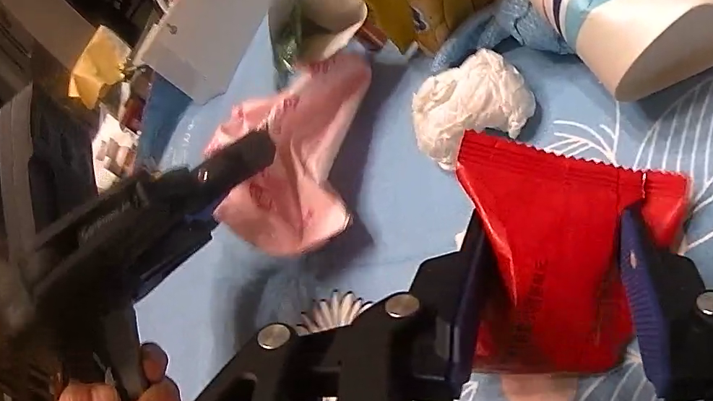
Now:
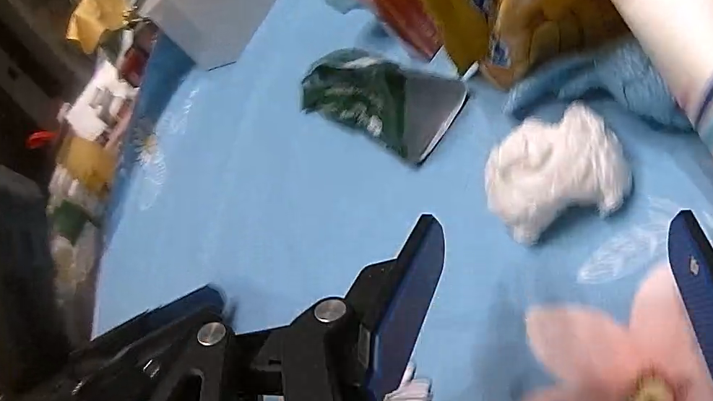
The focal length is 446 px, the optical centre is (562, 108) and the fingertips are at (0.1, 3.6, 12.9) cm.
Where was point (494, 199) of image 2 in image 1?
[419, 136]
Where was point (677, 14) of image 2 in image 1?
out of view
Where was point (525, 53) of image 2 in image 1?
[440, 16]
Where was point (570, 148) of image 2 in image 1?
[471, 80]
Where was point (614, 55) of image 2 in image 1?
[505, 1]
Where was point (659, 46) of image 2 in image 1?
out of view
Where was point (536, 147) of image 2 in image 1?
[443, 84]
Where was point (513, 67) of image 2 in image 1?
[432, 30]
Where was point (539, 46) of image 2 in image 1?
[453, 9]
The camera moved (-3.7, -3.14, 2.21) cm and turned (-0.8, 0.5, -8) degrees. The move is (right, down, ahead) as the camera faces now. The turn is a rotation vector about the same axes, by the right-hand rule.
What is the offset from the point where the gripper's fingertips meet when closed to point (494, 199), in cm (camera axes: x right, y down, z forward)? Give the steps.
Same point in image 1: (419, 136)
Lens distortion: small
Without the rotation = (419, 136) rotated by (0.8, -0.5, 8) degrees = (413, 109)
Disparity in y = 109 - 199 = -90 px
Pixels from centre = 109 - 108 = 1 px
Depth = (focal length * move down - pixels from centre * move ahead) / disparity = (446 * (-3.14) - 1 * 2.21) / (-90) = (-1400.44 - 2.21) / (-90) = -1402.65 / (-90) = 15.6 cm
Right of the camera = (x - centre x) * depth / focal length = (494 - 562) * 15.6 / 446 = -2.4 cm
Down from the camera = (y - centre y) * depth / focal length = (199 - 108) * 15.6 / 446 = 3.2 cm
From the fingertips = (right, down, depth) - fingertips = (-2.4, 3.2, 15.6) - (0.1, 3.6, 12.9) = (-2.5, -0.4, 2.7) cm
Between the fingers? no
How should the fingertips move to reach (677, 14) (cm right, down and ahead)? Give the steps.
Same point in image 1: out of view, so can't triangulate
Depth ~ 12.0 cm
Right of the camera = (x - centre x) * depth / focal length = (677 - 562) * 12.0 / 446 = 3.1 cm
Down from the camera = (y - centre y) * depth / focal length = (14 - 108) * 12.0 / 446 = -2.5 cm
From the fingertips = (right, down, depth) - fingertips = (3.1, -2.5, 12.0) - (0.1, 3.6, 12.9) = (3.0, -6.1, -0.9) cm
Between the fingers? no
